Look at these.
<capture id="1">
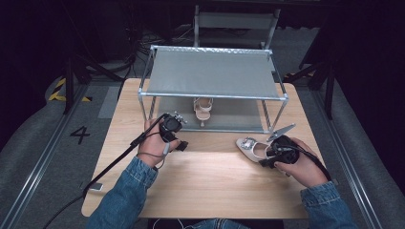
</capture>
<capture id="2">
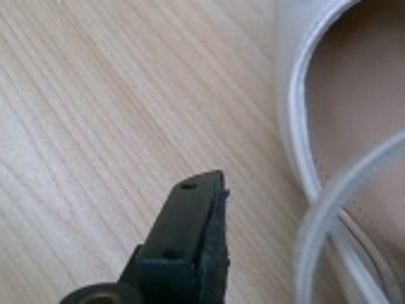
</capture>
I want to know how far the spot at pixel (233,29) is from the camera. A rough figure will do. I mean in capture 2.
16 cm

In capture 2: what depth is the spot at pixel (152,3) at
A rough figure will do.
17 cm

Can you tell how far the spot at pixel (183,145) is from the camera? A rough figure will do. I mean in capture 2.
16 cm

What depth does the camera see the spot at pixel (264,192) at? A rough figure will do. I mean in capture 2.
15 cm

